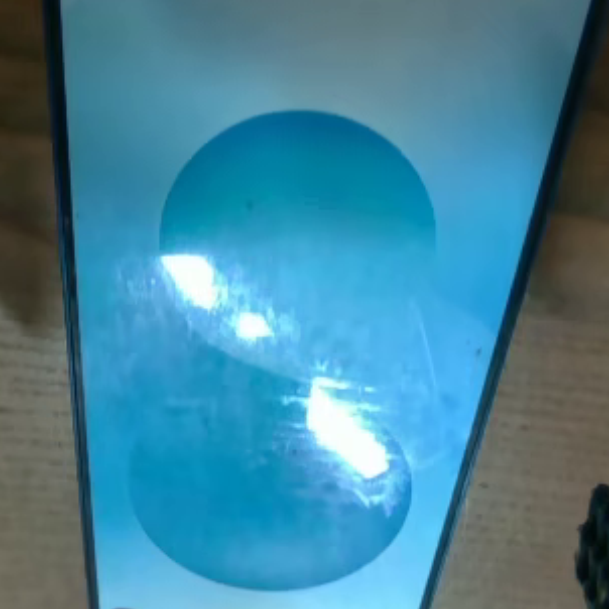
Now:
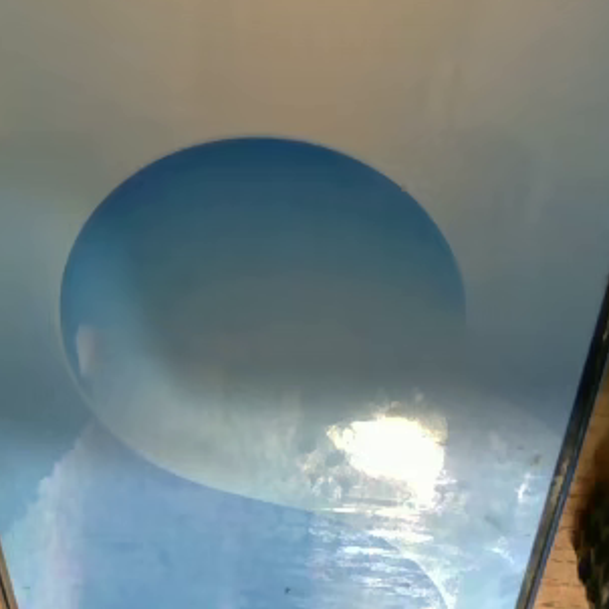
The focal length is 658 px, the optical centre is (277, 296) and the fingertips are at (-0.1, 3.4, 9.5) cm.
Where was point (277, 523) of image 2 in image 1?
[293, 395]
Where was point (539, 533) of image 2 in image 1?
[478, 410]
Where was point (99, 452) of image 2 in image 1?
[171, 333]
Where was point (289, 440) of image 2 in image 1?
[307, 330]
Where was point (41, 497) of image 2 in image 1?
[122, 366]
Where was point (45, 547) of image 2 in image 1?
[118, 407]
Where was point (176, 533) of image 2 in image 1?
[217, 400]
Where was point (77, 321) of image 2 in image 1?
[173, 232]
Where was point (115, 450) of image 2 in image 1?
[183, 332]
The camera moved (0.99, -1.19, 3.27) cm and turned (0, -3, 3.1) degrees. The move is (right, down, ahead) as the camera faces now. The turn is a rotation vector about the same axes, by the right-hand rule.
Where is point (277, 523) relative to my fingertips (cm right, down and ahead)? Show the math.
In image 1: (293, 395)
Lens distortion: small
Without the rotation = (293, 395) rotated by (0, 3, -3.1) degrees = (333, 393)
Shift in y = 393 − 523 = -130 px
Pixels from centre = 393 − 296 = 97 px
Depth = (focal length × move down − pixels from centre × move ahead) / shift = (658 × (-1.19) − 97 × 3.27) / (-130) = (-783.02 − 317.19) / (-130) = -1100.21 / (-130) = 8.5 cm
Right of the camera = (x − centre x) × depth / focal length = (277 − 277) × 8.5 / 658 = 0.0 cm
Down from the camera = (y − centre y) × depth / focal length = (523 − 296) × 8.5 / 658 = 2.9 cm
From the fingertips = (right, down, depth) − fingertips = (0.0, 2.9, 8.5) − (-0.1, 3.4, 9.5) = (0.1, -0.5, -1.0) cm
Between the fingers? yes
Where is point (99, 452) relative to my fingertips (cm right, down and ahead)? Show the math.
In image 1: (171, 333)
Lens distortion: small
Without the rotation = (171, 333) rotated by (0, 3, -3.1) degrees = (208, 337)
Shift in y = 337 − 452 = -115 px
Pixels from centre = 337 − 296 = 41 px
Depth = (focal length × move down − pixels from centre × move ahead) / shift = (658 × (-1.19) − 41 × 3.27) / (-115) = (-783.02 − 134.07) / (-115) = -917.09 / (-115) = 8.0 cm
Right of the camera = (x − centre x) × depth / focal length = (99 − 277) × 8.0 / 658 = -2.2 cm
Down from the camera = (y − centre y) × depth / focal length = (452 − 296) × 8.0 / 658 = 1.9 cm
From the fingertips = (right, down, depth) − fingertips = (-2.2, 1.9, 8.0) − (-0.1, 3.4, 9.5) = (-2.1, -1.5, -1.5) cm
Between the fingers? no
